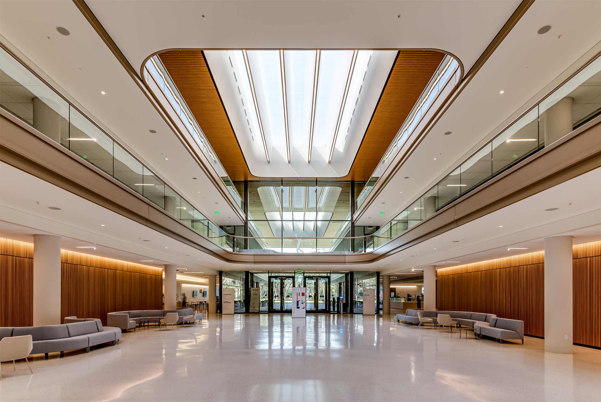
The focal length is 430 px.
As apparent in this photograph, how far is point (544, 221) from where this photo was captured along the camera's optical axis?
10969 mm

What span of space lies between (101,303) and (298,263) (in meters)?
10.9

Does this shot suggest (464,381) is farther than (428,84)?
No

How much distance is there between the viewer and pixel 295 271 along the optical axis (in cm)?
3094

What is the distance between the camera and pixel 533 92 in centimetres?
973

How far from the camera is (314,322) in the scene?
22.2 m

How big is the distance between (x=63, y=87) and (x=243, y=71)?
638cm

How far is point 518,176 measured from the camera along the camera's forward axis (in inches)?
346

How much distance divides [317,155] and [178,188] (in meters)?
8.29

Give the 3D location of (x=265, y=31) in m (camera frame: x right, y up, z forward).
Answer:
(-0.57, 2.72, 6.86)

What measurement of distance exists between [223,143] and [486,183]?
13445 mm

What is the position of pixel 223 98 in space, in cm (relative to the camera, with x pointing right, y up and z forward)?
(-279, 373, 1546)

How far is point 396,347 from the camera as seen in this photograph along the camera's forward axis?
1298 centimetres

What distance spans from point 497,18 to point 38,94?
7.57 meters

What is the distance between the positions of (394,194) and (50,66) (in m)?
15.3

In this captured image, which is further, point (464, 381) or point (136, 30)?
point (464, 381)

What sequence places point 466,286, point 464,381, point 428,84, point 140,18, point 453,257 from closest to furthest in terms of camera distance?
1. point 140,18
2. point 464,381
3. point 428,84
4. point 453,257
5. point 466,286

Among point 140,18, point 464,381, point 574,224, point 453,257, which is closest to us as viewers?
point 140,18

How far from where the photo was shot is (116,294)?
21750 millimetres

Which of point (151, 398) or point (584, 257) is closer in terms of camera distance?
point (151, 398)

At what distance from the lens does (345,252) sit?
25.5 m

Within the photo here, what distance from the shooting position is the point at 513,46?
7.28m

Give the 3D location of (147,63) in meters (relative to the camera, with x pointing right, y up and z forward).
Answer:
(-3.25, 2.92, 9.05)
